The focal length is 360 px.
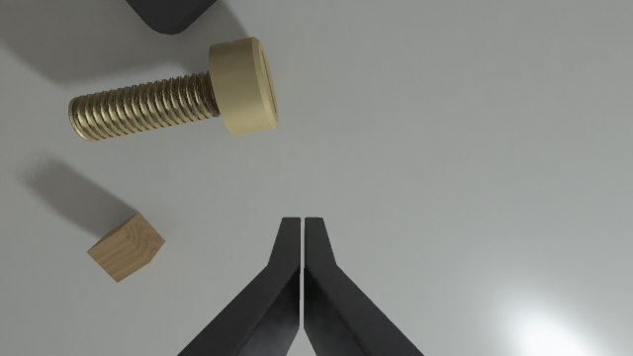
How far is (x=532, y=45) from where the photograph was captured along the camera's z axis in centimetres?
16.8

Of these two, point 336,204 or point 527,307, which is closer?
point 336,204

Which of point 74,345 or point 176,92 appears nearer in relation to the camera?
point 176,92

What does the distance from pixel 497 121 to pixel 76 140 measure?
207 mm

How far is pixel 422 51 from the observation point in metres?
0.167

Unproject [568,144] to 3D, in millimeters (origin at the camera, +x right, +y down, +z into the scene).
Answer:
(129, -17, 184)

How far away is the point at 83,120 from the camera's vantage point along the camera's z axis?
0.477ft

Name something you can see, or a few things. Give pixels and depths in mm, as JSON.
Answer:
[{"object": "bolt", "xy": [187, 98], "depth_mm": 144}, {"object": "block", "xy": [127, 247], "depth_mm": 171}]

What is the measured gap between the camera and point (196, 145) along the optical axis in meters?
0.178

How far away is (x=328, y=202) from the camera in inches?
7.49

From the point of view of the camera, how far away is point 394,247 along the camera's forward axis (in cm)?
20.0

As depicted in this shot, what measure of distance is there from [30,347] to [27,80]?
15.8 cm

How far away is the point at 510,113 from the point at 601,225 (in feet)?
0.291

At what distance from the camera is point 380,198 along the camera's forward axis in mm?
190

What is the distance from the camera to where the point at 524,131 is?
0.595 feet

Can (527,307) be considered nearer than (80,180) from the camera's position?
No

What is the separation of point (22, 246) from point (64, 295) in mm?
35

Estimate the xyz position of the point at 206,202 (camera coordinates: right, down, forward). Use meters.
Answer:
(-0.058, 0.013, 0.188)
